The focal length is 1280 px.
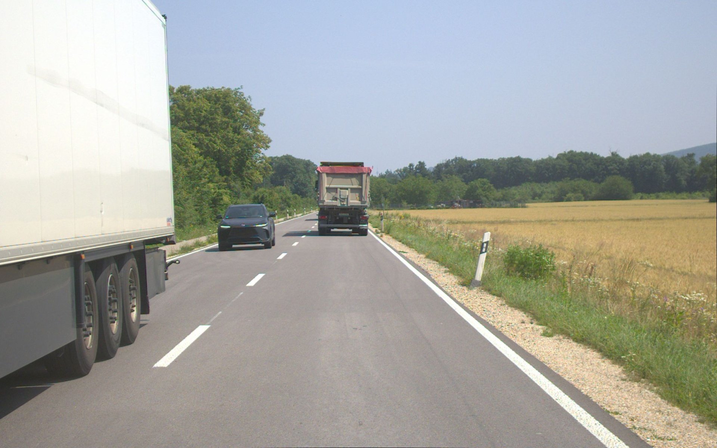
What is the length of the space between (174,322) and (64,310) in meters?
6.94

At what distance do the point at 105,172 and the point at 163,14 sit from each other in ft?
15.3

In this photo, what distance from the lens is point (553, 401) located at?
991 cm

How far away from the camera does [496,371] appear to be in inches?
464

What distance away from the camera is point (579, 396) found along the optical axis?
1019 centimetres

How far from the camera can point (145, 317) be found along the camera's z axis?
1406cm

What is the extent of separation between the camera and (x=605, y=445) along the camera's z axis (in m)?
8.09

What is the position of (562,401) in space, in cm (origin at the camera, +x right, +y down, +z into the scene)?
(161, 142, 1002)

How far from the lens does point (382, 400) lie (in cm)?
1003

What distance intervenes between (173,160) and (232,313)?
2835 millimetres

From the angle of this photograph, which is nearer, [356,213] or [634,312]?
[634,312]

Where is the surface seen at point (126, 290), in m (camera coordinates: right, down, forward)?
(-2.32, 0.71, 12.94)

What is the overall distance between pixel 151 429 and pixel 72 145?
259cm

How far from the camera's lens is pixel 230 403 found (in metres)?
9.91

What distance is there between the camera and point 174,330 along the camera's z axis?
15572 millimetres

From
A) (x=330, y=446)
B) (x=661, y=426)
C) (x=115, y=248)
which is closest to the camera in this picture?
(x=330, y=446)

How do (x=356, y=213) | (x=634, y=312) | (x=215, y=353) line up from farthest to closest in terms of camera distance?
(x=356, y=213), (x=634, y=312), (x=215, y=353)

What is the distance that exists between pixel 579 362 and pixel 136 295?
185 inches

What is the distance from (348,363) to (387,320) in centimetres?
452

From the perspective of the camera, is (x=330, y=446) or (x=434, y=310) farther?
(x=434, y=310)

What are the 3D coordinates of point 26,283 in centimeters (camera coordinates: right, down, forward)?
(-230, 44, 891)

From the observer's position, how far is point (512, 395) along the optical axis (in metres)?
10.4

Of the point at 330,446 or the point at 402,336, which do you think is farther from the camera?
the point at 402,336
